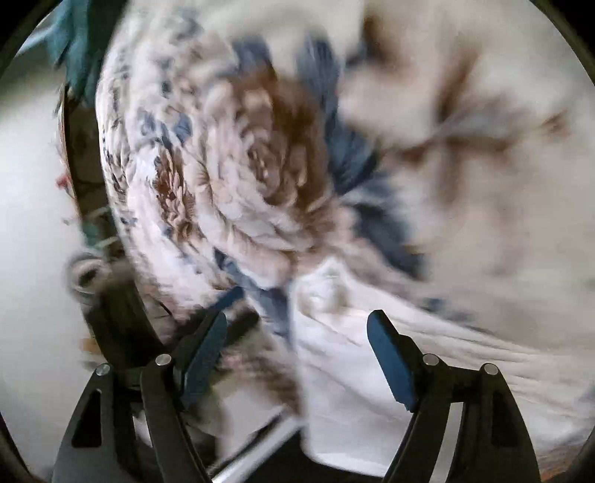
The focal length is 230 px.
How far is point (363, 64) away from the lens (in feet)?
0.387

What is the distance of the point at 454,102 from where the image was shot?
9.7cm

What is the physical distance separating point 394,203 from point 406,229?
2.2 centimetres

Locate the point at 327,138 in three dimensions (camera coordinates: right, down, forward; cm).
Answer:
(2.5, -9.1, 16.3)

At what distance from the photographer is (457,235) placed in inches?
5.39

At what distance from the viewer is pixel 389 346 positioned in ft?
0.288

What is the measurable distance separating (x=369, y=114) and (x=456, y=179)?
3.03 inches

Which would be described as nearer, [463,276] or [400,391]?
[400,391]

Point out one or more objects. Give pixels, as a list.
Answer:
- white cotton pants [372,390]

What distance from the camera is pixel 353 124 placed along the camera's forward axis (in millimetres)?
146

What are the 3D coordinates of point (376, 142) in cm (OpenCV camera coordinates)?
(5.8, -8.1, 14.4)

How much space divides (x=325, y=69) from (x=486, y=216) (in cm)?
16.1

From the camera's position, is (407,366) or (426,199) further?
(426,199)

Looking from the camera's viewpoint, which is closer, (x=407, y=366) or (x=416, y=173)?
(x=407, y=366)

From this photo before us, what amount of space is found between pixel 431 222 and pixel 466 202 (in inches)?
1.27

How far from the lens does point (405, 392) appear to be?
6.6cm

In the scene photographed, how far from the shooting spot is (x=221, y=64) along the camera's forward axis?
16.6 centimetres

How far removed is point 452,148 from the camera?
0.375 ft
